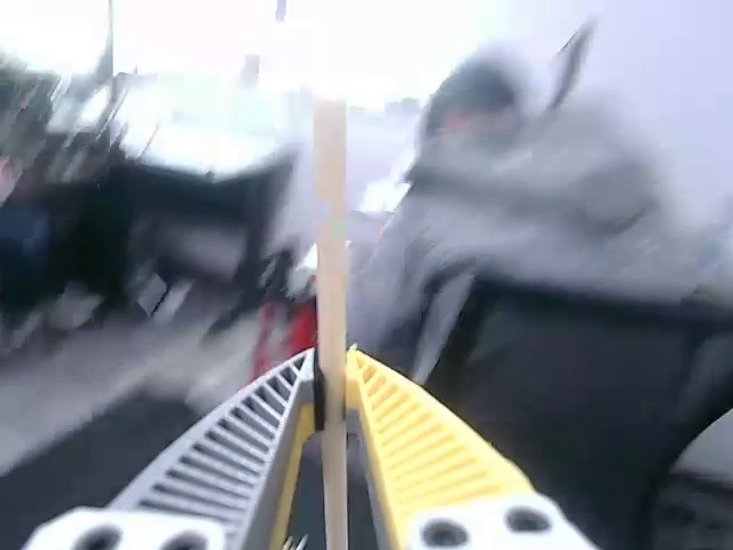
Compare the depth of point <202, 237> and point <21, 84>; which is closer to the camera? In this photo, of point <202, 237> and point <21, 84>, the one closer to the camera is point <21, 84>.
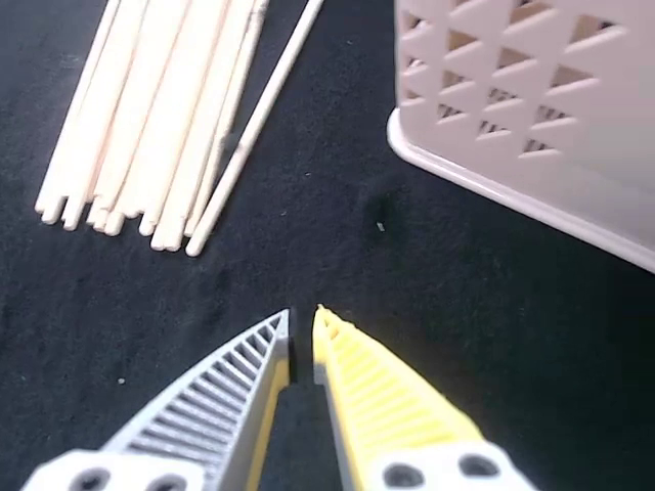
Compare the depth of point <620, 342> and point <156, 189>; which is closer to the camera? In this photo, of point <620, 342> and point <156, 189>, the one closer to the camera is point <620, 342>.
